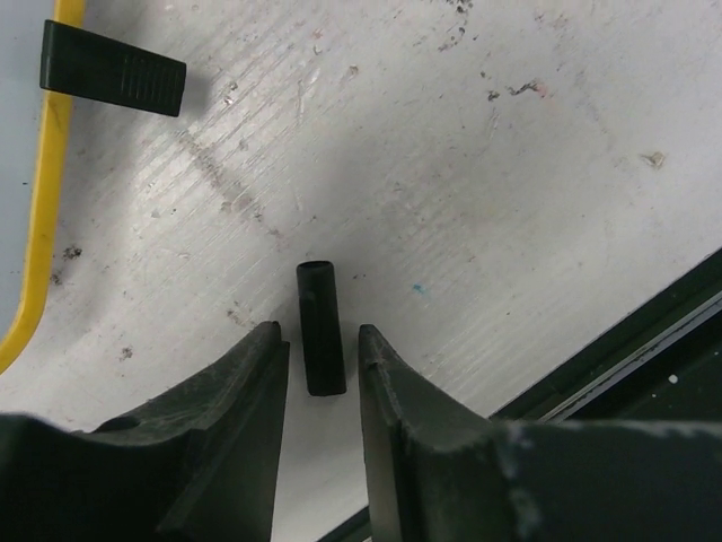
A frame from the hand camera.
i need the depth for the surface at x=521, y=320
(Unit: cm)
15.5 cm.
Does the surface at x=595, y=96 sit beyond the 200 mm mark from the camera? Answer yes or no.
No.
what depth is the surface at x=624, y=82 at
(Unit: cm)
13.9 cm.
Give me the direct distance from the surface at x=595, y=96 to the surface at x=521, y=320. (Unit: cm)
6.7 cm.
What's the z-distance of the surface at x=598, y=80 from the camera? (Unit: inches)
5.4 in.
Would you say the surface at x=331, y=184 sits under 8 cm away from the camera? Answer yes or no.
No.
